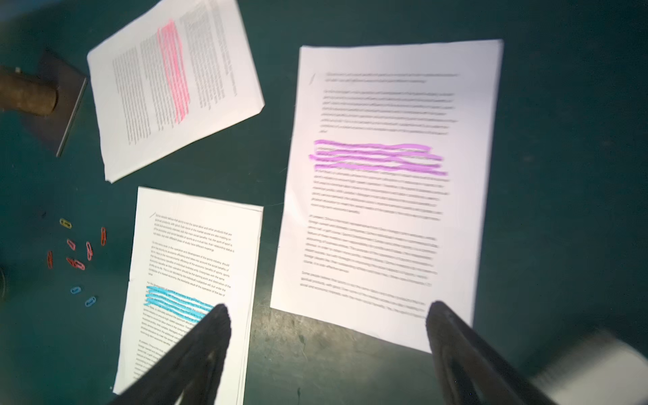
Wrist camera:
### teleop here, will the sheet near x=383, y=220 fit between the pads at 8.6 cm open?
No

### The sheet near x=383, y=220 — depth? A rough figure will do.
Roughly 10 in

